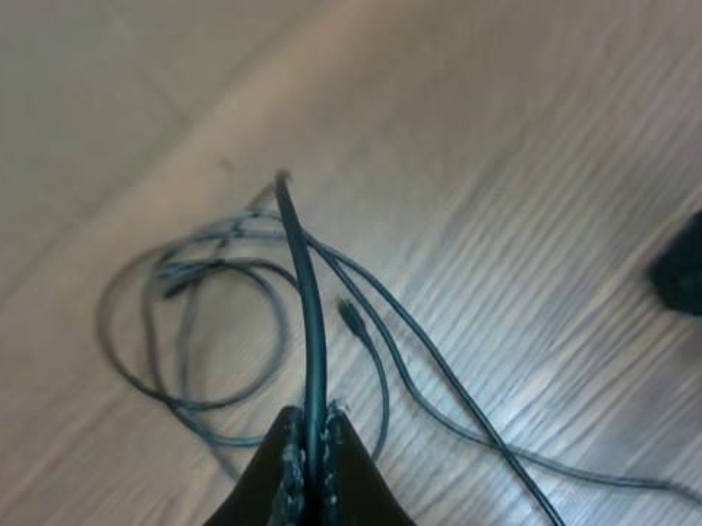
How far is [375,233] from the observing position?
0.38 meters

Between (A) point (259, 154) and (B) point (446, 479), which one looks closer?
(B) point (446, 479)

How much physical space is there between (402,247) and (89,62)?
0.29 meters

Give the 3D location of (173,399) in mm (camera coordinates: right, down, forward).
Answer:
(-135, 104, 352)

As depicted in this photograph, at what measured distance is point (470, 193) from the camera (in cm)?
37.9

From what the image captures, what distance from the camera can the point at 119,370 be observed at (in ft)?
1.21

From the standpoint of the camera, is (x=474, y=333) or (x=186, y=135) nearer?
(x=474, y=333)

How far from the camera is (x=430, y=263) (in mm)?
361

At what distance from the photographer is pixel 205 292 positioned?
0.38m

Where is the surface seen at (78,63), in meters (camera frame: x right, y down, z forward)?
(-0.212, -0.155, 0.354)

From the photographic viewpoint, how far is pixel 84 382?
371 mm

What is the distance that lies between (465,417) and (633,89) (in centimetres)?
29.2

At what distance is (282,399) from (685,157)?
13.45 inches

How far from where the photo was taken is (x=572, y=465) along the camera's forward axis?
29.4cm

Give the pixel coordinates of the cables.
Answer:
(307,278)

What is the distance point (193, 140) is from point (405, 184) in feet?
0.70

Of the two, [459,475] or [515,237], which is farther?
[515,237]

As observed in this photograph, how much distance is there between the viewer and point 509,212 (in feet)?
1.20
